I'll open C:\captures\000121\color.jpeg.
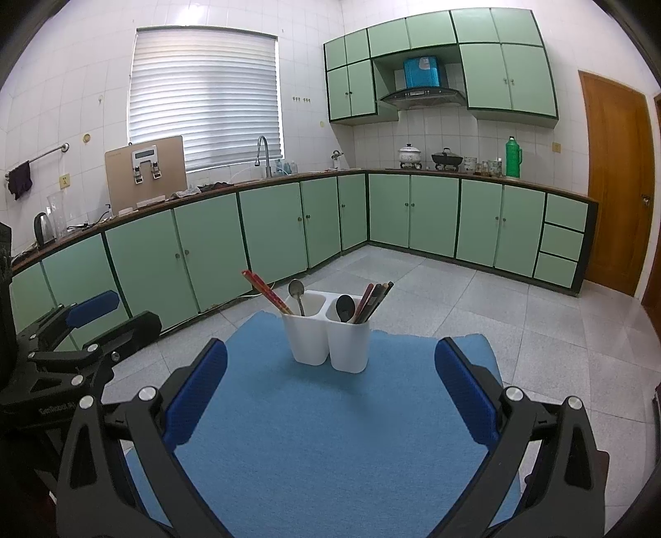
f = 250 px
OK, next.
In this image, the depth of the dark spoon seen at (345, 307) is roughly 425 millimeters.
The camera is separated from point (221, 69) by 1489 millimeters.
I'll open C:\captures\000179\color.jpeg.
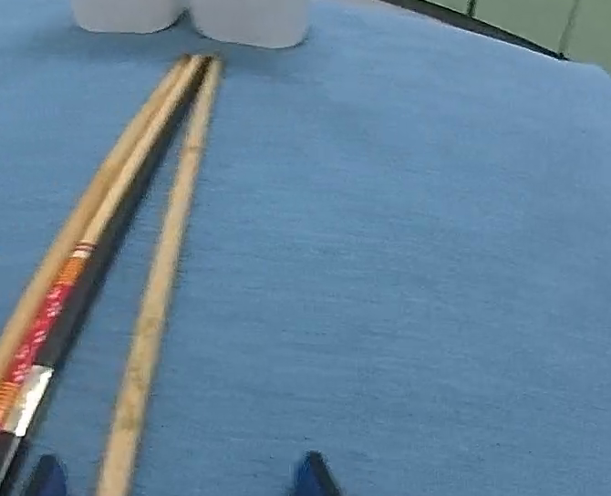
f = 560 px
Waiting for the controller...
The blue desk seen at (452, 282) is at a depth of 181 millimeters.
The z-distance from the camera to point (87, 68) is 265 millimeters.
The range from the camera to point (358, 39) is 330 millimeters.
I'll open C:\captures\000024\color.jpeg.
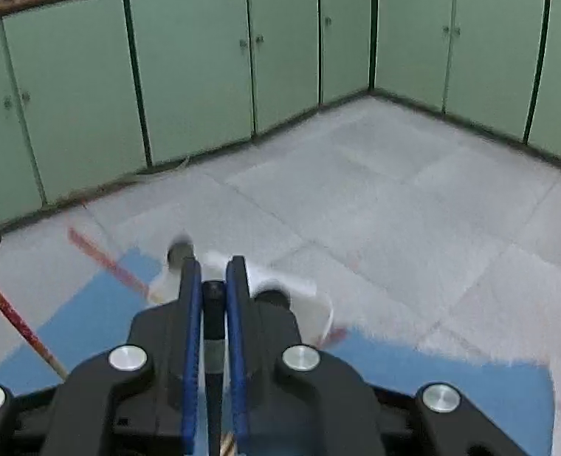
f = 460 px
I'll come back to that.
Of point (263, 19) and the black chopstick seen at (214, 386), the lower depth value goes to the black chopstick seen at (214, 386).
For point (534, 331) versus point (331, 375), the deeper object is point (534, 331).
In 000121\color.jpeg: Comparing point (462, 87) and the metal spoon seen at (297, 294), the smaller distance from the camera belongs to the metal spoon seen at (297, 294).
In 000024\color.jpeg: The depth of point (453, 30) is 1882 millimeters.
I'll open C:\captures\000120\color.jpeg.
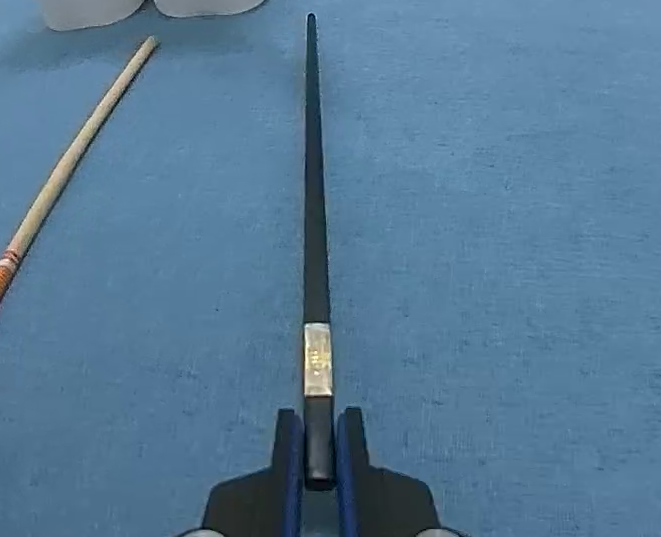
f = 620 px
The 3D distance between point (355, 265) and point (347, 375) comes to 37 millimeters.
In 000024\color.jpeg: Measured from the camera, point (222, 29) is 1574 millimeters away.
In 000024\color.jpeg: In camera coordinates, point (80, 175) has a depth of 1496 millimeters.
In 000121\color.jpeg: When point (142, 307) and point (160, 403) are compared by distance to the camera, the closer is point (160, 403).
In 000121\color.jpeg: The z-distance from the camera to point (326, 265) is 2211 millimeters.
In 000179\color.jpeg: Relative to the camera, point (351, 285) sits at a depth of 172 millimeters.
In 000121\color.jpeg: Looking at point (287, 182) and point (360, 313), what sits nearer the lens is point (360, 313).
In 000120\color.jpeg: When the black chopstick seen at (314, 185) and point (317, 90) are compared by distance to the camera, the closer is the black chopstick seen at (314, 185).
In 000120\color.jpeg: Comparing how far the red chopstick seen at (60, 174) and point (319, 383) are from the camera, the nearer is point (319, 383).
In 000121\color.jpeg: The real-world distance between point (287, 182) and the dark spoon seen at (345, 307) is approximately 1478 millimeters.
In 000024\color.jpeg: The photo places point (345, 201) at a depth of 1610 millimeters.
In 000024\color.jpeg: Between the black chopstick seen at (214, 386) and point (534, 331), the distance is 1242 millimeters.
